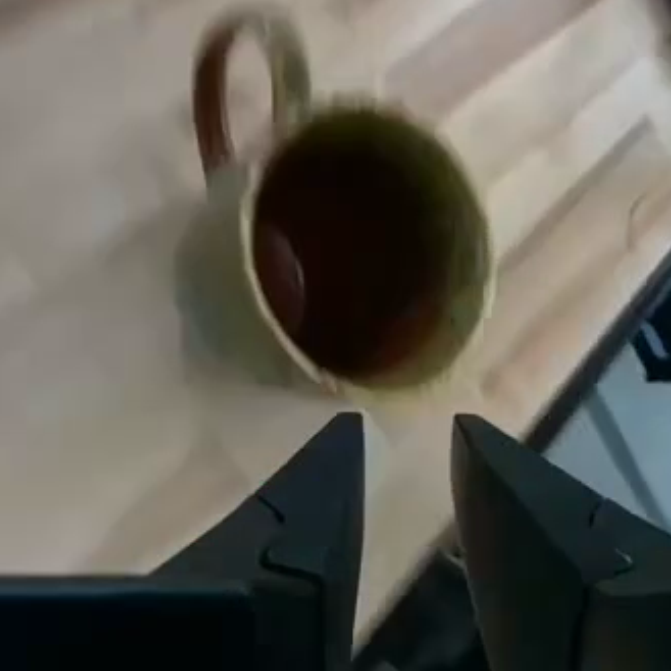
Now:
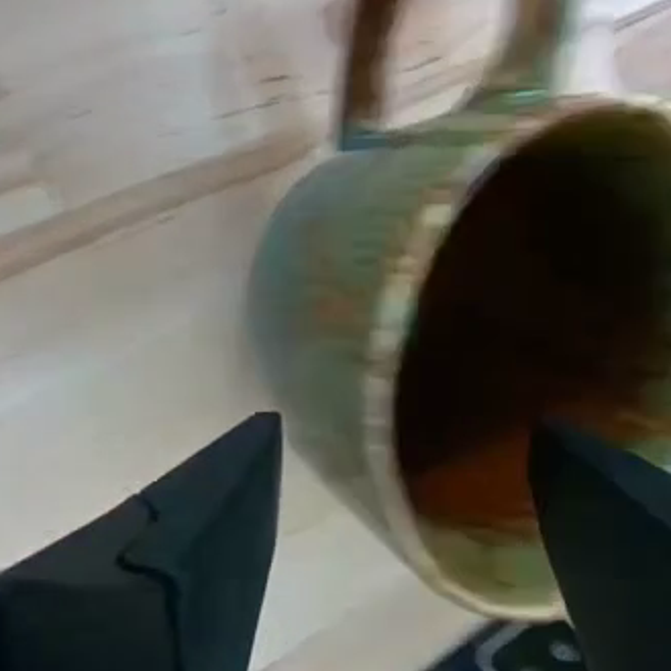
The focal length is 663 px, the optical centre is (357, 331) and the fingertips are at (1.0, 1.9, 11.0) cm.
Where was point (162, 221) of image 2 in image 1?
[107, 267]
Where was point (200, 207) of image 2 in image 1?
[130, 254]
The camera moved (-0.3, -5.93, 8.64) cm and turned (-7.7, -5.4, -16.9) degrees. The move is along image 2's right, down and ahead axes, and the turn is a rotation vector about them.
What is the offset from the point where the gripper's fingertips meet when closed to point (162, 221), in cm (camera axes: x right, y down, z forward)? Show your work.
In image 1: (107, 267)
Lens distortion: small
With the camera's turn undone = (107, 267) rotated by (7.7, 5.4, 16.9) degrees = (211, 118)
Shift in y = 118 - 221 = -103 px
Pixels from centre = 118 - 331 = -213 px
Depth = (focal length * move down - pixels from centre * move ahead) / shift = (663 * (-5.93) - (-213) * 8.64) / (-103) = (-3931.59 - (-1840.32)) / (-103) = -2091.27 / (-103) = 20.3 cm
Right of the camera = (x - centre x) * depth / focal length = (162 - 357) * 20.3 / 663 = -6.0 cm
Down from the camera = (y - centre y) * depth / focal length = (221 - 331) * 20.3 / 663 = -3.4 cm
Offset = (right, down, depth) - fingertips = (-6.0, -3.4, 20.3) - (1.0, 1.9, 11.0) = (-7.0, -5.3, 9.3) cm
Between the fingers? no
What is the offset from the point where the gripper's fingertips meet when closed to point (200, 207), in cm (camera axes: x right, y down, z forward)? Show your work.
In image 1: (130, 254)
Lens distortion: small
With the camera's turn undone = (130, 254) rotated by (7.7, 5.4, 16.9) degrees = (236, 111)
Shift in y = 111 - 207 = -96 px
Pixels from centre = 111 - 331 = -220 px
Depth = (focal length * move down - pixels from centre * move ahead) / shift = (663 * (-5.93) - (-220) * 8.64) / (-96) = (-3931.59 - (-1900.8)) / (-96) = -2030.79 / (-96) = 21.2 cm
Right of the camera = (x - centre x) * depth / focal length = (200 - 357) * 21.2 / 663 = -5.0 cm
Down from the camera = (y - centre y) * depth / focal length = (207 - 331) * 21.2 / 663 = -4.0 cm
Offset = (right, down, depth) - fingertips = (-5.0, -4.0, 21.2) - (1.0, 1.9, 11.0) = (-6.0, -5.9, 10.2) cm
Between the fingers? no
